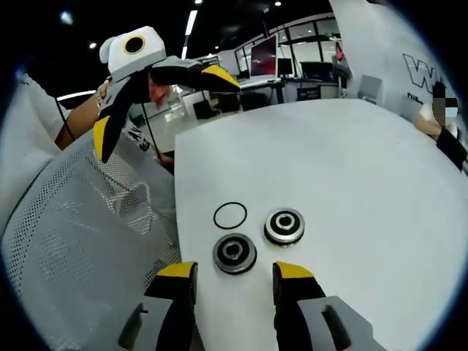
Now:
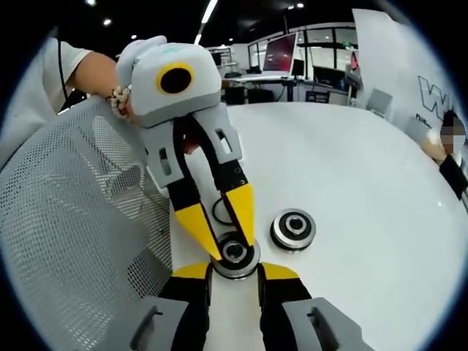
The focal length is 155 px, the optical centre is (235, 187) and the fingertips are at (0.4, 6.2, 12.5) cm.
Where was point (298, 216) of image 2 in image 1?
[287, 214]
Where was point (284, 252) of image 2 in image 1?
[277, 247]
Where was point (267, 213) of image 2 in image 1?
[259, 214]
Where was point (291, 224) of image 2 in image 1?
[281, 222]
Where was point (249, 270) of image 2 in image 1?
[246, 264]
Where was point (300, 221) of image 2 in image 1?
[289, 219]
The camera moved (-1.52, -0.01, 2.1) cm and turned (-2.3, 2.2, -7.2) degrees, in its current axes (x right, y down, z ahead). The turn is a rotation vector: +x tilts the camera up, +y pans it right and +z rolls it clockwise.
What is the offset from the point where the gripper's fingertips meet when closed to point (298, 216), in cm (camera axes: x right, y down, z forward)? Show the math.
Match in image 1: (287, 214)
Lens distortion: too large to triangulate
Estimated depth: about 13.8 cm
Right of the camera: about 6.0 cm
Down from the camera: about 2.8 cm
From the fingertips = (right, down, depth) - fingertips = (6.0, 2.8, 13.8) - (0.4, 6.2, 12.5) = (5.6, -3.4, 1.3) cm
Between the fingers? no
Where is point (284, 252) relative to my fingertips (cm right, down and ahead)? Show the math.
Match in image 1: (277, 247)
Lens distortion: small
Corrected for the turn = (277, 247) rotated by (2.3, -2.2, 7.2) degrees = (263, 244)
Parallax in x = 263 - 284 = -21 px
Pixels from centre = 263 - 235 = 28 px
Depth = (focal length * move right - pixels from centre * move ahead) / parallax = (155 * (-1.52) - 28 * 2.1) / (-21) = (-235.6 - 58.8) / (-21) = -294.4 / (-21) = 14.0 cm
Right of the camera: about 4.9 cm
Down from the camera: about 6.6 cm
From the fingertips = (right, down, depth) - fingertips = (4.9, 6.6, 14.0) - (0.4, 6.2, 12.5) = (4.5, 0.4, 1.5) cm
Between the fingers? maybe
